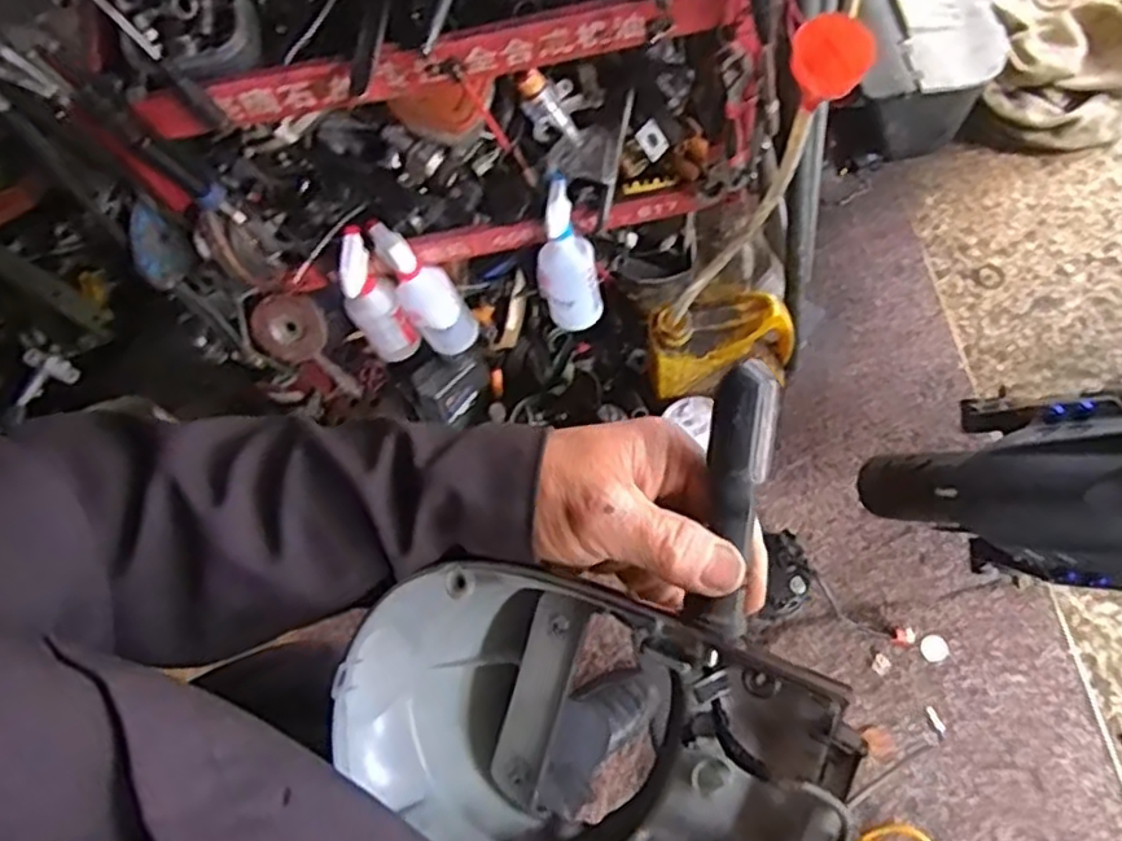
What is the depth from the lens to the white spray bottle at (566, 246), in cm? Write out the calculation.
Edges: (551, 175), (581, 333)
Physical size parallel to the image plane ≈ 21.6 cm
Apparent size = sqrt((581 - 551)^2 + (333 - 175)^2) = 161 px
Focal length ≈ 810 px
Distance = focal length * physical size / apparent size = 810 * 21.6 / 161 = 108.7 cm
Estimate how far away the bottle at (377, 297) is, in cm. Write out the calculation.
Edges: (342, 235), (412, 357)
Physical size parallel to the image plane ≈ 19.5 cm
Apparent size = sqrt((412 - 342)^2 + (357 - 235)^2) = 141 px
Distance = focal length * physical size / apparent size = 810 * 19.5 / 141 = 112.0 cm
